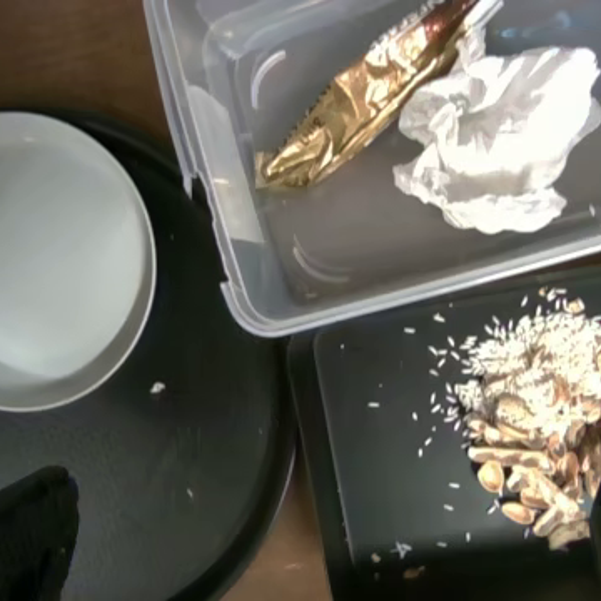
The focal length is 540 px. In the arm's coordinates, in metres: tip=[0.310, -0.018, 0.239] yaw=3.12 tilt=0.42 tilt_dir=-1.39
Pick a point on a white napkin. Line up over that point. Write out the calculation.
White napkin: pixel (503, 114)
Where the gripper would land: (366, 350)
Error right in the image ≈ 0.069 m
Error up in the image ≈ 0.127 m
Image right, in the arm's axes = (cos(yaw), sin(yaw)) = (cos(3.12), sin(3.12)) = (-1.000, 0.022)
Image up, in the arm's axes = (-sin(yaw), cos(yaw)) = (-0.022, -1.000)
Move = error right * image right + error up * image up = 0.069 * (-1.000, 0.022) + 0.127 * (-0.022, -1.000) = (-0.072, -0.125) m
Target = tip + move = (0.310, -0.018) + (-0.072, -0.125) = (0.238, -0.143) m
Distance to move = sqrt((-0.072)^2 + (-0.125)^2) = 0.144 m
Lined up before the move (within 0.02 m)? 0.144 >= 0.02, so no
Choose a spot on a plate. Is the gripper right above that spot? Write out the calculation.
Plate: pixel (20, 259)
Where the gripper would land: (366, 350)
Error right in the image ≈ -0.228 m
Error up in the image ≈ 0.055 m
Image right, in the arm's axes = (cos(yaw), sin(yaw)) = (cos(3.12), sin(3.12)) = (-1.000, 0.022)
Image up, in the arm's axes = (-sin(yaw), cos(yaw)) = (-0.022, -1.000)
Move = error right * image right + error up * image up = -0.228 * (-1.000, 0.022) + 0.055 * (-0.022, -1.000) = (0.227, -0.060) m
Target = tip + move = (0.310, -0.018) + (0.227, -0.060) = (0.537, -0.078) m
Distance to move = sqrt(0.227^2 + (-0.060)^2) = 0.235 m
Lined up (within 0.02 m)? 0.235 >= 0.02, so no
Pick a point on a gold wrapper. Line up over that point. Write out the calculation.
Gold wrapper: pixel (361, 92)
Where the gripper would land: (366, 350)
Error right in the image ≈ -0.004 m
Error up in the image ≈ 0.150 m
Image right, in the arm's axes = (cos(yaw), sin(yaw)) = (cos(3.12), sin(3.12)) = (-1.000, 0.022)
Image up, in the arm's axes = (-sin(yaw), cos(yaw)) = (-0.022, -1.000)
Move = error right * image right + error up * image up = -0.004 * (-1.000, 0.022) + 0.150 * (-0.022, -1.000) = (0.001, -0.150) m
Target = tip + move = (0.310, -0.018) + (0.001, -0.150) = (0.311, -0.168) m
Distance to move = sqrt(0.001^2 + (-0.150)^2) = 0.150 m
Lined up before the move (within 0.02 m)? 0.150 >= 0.02, so no
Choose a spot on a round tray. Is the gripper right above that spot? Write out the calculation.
Round tray: pixel (186, 484)
Where the gripper would land: (366, 350)
Error right in the image ≈ -0.116 m
Error up in the image ≈ -0.092 m
Image right, in the arm's axes = (cos(yaw), sin(yaw)) = (cos(3.12), sin(3.12)) = (-1.000, 0.022)
Image up, in the arm's axes = (-sin(yaw), cos(yaw)) = (-0.022, -1.000)
Move = error right * image right + error up * image up = -0.116 * (-1.000, 0.022) + (-0.092) * (-0.022, -1.000) = (0.118, 0.089) m
Target = tip + move = (0.310, -0.018) + (0.118, 0.089) = (0.428, 0.071) m
Distance to move = sqrt(0.118^2 + 0.089^2) = 0.148 m
Lined up (within 0.02 m)? 0.148 >= 0.02, so no
